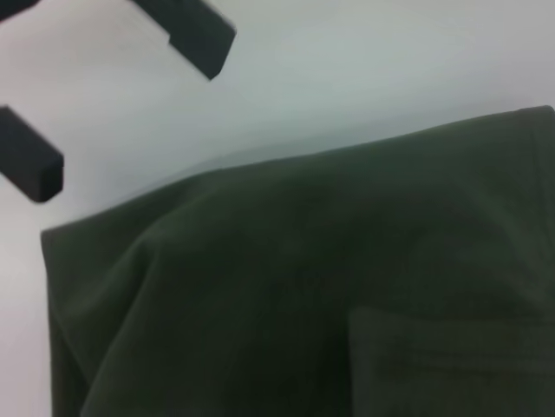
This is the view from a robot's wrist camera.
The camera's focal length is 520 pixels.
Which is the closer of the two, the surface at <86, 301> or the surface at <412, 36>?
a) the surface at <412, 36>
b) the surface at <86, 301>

b

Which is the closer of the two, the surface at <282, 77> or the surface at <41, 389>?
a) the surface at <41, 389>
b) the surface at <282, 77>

a

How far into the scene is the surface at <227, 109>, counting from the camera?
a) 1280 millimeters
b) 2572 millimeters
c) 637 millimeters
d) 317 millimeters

d

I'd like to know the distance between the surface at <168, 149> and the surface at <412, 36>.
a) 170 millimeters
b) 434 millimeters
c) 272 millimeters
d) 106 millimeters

a

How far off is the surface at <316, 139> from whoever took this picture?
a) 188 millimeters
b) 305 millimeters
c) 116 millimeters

b

